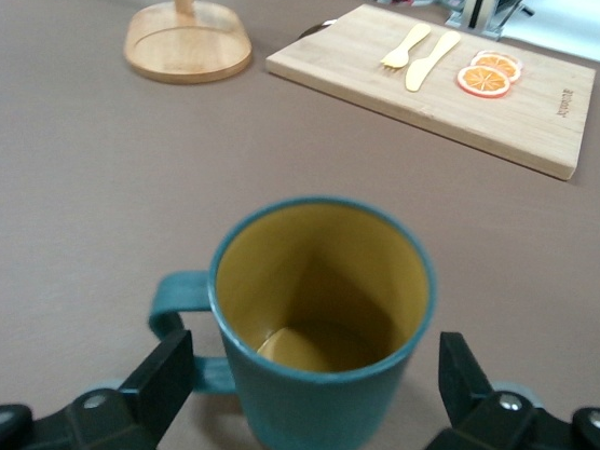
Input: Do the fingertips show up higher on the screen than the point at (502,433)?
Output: yes
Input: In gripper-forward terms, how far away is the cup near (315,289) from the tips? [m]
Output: approx. 0.050 metres
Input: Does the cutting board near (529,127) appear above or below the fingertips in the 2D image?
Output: above
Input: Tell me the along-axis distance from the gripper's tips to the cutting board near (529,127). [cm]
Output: approx. 24.4 centimetres
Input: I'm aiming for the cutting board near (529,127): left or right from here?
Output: right
